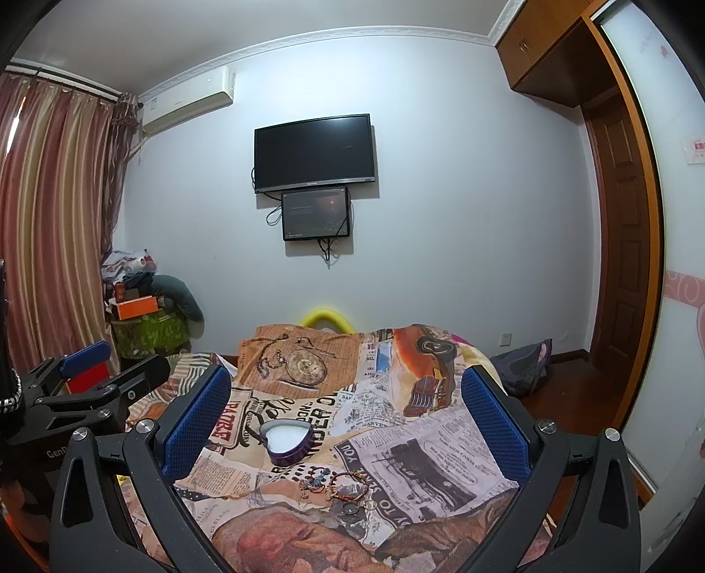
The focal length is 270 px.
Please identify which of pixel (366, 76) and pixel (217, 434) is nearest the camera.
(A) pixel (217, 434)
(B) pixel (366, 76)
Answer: (A)
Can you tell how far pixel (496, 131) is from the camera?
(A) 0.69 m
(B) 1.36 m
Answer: (B)
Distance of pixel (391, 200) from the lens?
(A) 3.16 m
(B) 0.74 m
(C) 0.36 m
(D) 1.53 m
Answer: (D)
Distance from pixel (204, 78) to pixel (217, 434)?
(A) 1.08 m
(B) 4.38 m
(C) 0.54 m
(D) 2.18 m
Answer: (D)
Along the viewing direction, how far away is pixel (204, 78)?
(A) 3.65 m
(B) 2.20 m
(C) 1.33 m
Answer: (C)
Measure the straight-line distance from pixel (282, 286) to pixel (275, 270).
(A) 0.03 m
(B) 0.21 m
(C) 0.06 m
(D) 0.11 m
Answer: (D)
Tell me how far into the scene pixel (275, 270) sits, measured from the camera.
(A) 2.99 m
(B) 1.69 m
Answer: (B)
